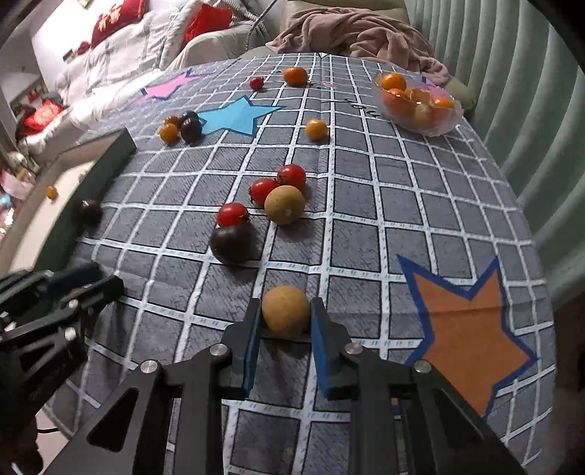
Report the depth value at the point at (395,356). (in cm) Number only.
11.0
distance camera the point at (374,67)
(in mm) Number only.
411
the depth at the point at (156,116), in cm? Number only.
29.8
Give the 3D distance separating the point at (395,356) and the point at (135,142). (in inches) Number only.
14.7
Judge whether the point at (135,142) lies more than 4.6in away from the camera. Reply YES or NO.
YES
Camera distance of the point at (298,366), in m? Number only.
0.109
